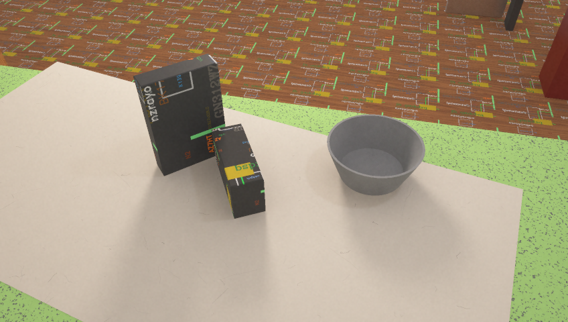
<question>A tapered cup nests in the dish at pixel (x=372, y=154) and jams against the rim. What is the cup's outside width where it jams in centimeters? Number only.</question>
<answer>10.1</answer>
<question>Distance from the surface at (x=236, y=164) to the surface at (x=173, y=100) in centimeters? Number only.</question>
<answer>9.3</answer>
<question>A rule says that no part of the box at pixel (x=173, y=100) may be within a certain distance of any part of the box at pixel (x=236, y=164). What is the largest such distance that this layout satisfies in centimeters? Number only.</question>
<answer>0.8</answer>
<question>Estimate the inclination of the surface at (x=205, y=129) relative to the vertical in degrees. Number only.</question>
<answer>0</answer>
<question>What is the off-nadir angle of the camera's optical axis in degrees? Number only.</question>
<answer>47</answer>
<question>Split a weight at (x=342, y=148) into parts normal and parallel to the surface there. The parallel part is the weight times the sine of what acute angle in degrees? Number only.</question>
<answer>69</answer>
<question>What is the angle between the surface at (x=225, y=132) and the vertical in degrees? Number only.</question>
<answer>90</answer>
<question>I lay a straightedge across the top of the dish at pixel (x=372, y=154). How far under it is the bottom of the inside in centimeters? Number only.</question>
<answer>3.8</answer>
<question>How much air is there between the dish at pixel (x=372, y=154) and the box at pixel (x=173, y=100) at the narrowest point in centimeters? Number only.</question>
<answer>11.9</answer>
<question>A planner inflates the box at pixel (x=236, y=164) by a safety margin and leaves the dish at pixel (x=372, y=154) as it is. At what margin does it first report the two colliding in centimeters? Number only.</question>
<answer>7.9</answer>
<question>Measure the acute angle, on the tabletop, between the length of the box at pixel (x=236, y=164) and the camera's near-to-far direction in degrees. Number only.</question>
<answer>17</answer>
